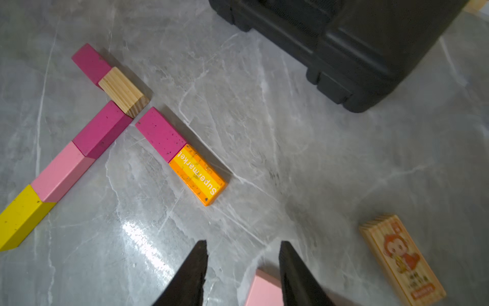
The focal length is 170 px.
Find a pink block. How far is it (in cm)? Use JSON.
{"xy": [264, 288], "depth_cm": 14.4}
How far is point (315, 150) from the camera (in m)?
0.178
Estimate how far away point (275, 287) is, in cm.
14.3
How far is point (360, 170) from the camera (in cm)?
17.0
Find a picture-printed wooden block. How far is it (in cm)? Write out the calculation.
Position in the image: (401, 260)
Endpoints: (385, 272), (419, 251)
Size in pixels = sqrt((419 - 385)^2 + (272 - 251)^2) = 40 px
Real size: about 3.1 cm
Distance from the camera = focal length * real size / size in pixels = 170 * 3.1 / 40 = 13.2 cm
